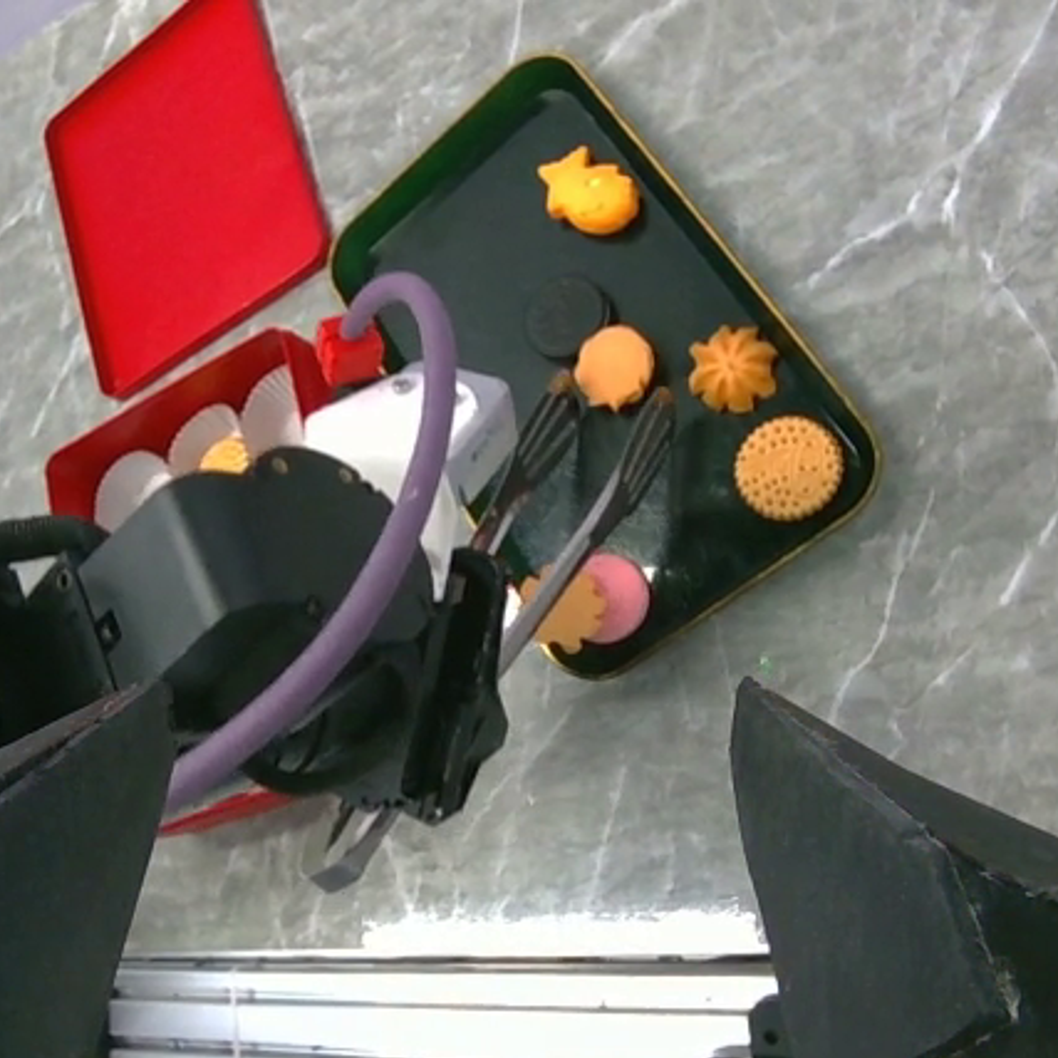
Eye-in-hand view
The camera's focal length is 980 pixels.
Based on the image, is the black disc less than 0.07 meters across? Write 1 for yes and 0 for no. 1
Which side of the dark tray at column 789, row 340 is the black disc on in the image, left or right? Left
